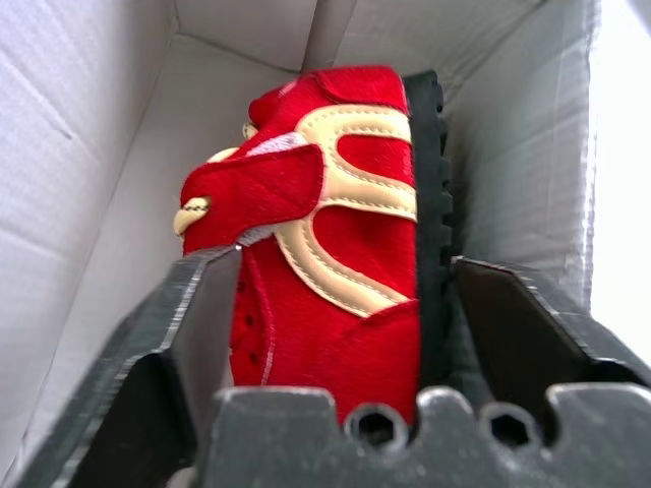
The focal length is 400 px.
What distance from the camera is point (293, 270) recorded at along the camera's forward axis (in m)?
0.123

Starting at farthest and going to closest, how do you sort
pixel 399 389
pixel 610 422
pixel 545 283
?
pixel 399 389, pixel 545 283, pixel 610 422

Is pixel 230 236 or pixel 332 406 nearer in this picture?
pixel 332 406

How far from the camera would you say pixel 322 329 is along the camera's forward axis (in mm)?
117

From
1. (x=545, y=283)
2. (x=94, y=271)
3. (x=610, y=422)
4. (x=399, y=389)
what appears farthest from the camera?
(x=94, y=271)

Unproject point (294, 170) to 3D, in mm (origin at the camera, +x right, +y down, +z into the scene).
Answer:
(-9, -24, 130)

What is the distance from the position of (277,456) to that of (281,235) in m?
0.082

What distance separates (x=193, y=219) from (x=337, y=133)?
5.5 cm

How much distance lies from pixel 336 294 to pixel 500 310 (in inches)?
1.96

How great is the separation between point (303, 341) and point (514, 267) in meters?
0.061

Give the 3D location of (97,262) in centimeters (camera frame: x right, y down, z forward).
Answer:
(-9.6, 0.8, 17.2)

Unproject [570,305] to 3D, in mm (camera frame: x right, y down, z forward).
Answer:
(43, 11, 69)

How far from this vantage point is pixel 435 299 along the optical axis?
0.370 feet

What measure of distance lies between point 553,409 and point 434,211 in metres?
0.075

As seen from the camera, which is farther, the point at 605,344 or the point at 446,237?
the point at 446,237

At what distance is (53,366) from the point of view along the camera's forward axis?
0.158 meters

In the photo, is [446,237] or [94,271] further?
[94,271]

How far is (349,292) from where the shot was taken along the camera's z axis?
119 mm

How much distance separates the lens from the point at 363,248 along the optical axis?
127 millimetres

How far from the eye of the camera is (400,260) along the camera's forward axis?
12.4 cm

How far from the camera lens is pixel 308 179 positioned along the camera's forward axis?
5.08 inches

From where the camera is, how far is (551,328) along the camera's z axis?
0.218 feet
